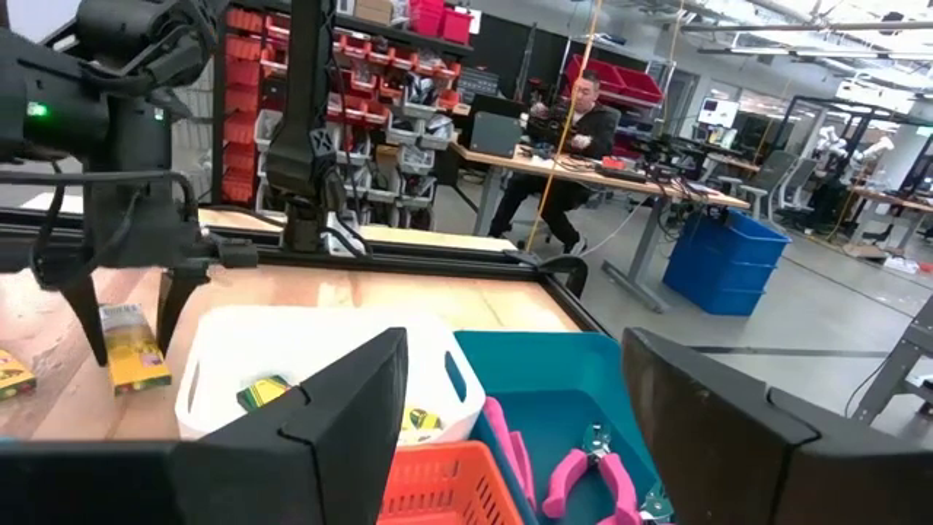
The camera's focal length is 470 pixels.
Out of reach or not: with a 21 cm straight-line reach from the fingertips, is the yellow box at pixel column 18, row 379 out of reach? yep
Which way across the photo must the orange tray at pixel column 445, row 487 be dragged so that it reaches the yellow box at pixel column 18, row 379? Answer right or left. left
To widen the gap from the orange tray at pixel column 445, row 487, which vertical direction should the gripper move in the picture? up
